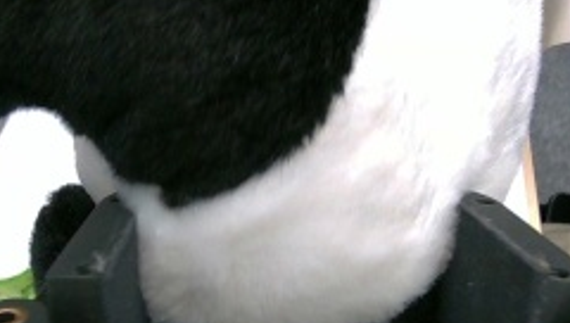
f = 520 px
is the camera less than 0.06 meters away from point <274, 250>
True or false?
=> false
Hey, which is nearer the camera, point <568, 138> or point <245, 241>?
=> point <245, 241>
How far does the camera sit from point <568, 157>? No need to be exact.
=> around 1.04 meters
